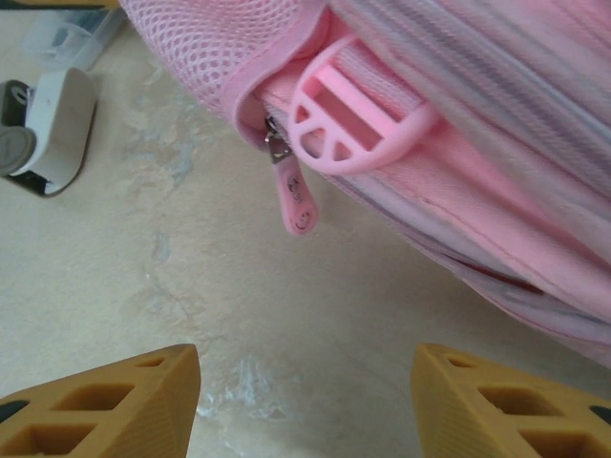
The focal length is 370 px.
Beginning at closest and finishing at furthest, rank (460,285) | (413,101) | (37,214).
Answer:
1. (413,101)
2. (460,285)
3. (37,214)

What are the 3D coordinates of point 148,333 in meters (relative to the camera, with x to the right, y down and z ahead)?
(-0.066, 0.044, 0.154)

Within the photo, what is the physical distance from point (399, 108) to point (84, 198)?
0.552ft

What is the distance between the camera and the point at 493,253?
83mm

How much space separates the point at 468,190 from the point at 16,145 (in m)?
0.196

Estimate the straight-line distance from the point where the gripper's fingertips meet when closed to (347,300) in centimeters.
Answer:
5.1

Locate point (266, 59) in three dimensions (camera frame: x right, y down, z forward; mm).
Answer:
(-10, -42, 93)

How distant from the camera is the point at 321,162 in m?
0.091

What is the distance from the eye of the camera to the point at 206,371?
0.144 m

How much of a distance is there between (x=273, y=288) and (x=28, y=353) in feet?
0.376

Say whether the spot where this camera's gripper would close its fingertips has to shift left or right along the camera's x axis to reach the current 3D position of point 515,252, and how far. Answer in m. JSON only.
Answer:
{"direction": "right", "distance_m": 0.044}

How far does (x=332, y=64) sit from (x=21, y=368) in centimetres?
18.0

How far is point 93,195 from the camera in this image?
7.29 inches

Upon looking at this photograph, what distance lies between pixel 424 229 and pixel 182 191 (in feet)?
0.402

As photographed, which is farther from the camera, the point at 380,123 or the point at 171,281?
the point at 171,281

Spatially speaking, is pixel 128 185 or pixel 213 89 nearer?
pixel 213 89

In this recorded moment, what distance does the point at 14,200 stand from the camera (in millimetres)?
195

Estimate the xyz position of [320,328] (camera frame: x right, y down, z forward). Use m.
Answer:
(0.005, 0.038, 0.140)

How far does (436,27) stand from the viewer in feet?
0.246

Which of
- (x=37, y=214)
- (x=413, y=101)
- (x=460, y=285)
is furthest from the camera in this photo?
(x=37, y=214)

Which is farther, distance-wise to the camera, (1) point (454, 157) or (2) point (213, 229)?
(2) point (213, 229)

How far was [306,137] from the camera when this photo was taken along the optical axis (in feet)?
0.299

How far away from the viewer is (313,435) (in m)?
0.129

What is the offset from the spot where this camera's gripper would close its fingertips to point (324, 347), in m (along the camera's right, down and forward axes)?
(0.005, 0.009, 0.044)

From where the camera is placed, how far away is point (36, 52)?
0.220 meters

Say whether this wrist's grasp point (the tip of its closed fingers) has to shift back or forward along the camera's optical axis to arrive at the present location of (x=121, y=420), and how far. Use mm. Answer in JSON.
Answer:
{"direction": "back", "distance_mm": 34}

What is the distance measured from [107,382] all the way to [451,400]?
0.067m
